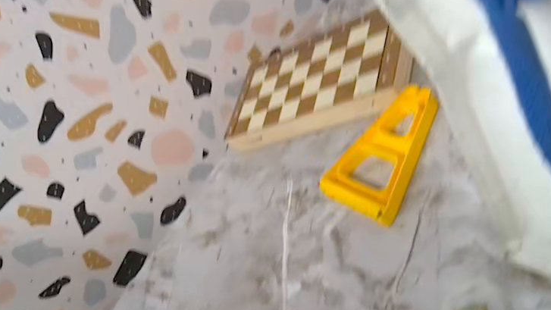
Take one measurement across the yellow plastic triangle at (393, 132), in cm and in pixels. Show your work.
Physical size ~ 12.7 cm
Edge pixels: (353, 208), (418, 86)
Size in the image = sqrt((418 - 353)**2 + (208 - 86)**2) = 138 px
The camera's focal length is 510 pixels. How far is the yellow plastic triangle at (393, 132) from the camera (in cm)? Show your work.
Depth = focal length * physical size / size in the image = 510 * 12.7 / 138 = 46.9 cm
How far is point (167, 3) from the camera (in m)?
0.658
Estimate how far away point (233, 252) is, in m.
0.569
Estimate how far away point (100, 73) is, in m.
0.647
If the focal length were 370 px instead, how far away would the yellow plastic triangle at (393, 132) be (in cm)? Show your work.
Depth = focal length * physical size / size in the image = 370 * 12.7 / 138 = 34.1 cm
